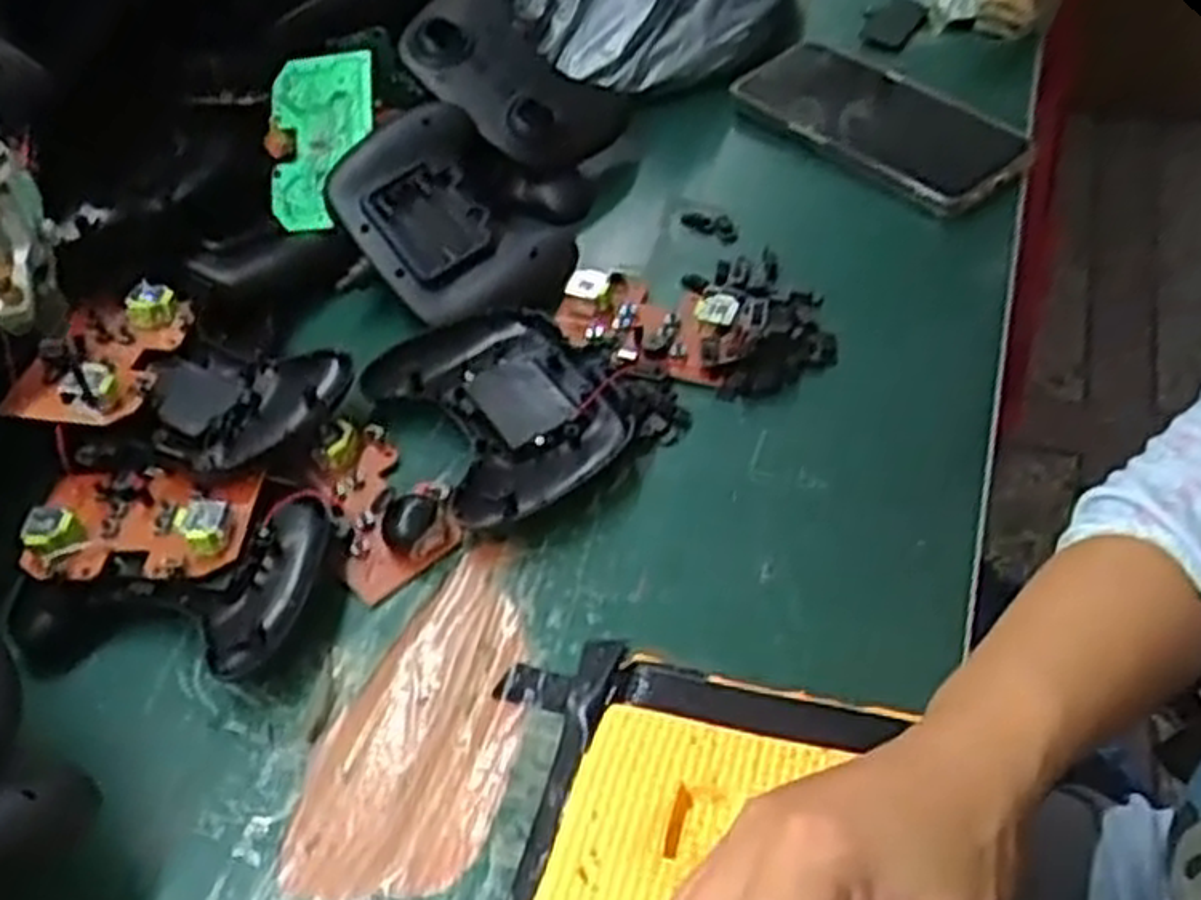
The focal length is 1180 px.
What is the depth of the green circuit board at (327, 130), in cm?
61.6
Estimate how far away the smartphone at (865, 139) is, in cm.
62.5
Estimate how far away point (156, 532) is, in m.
0.471
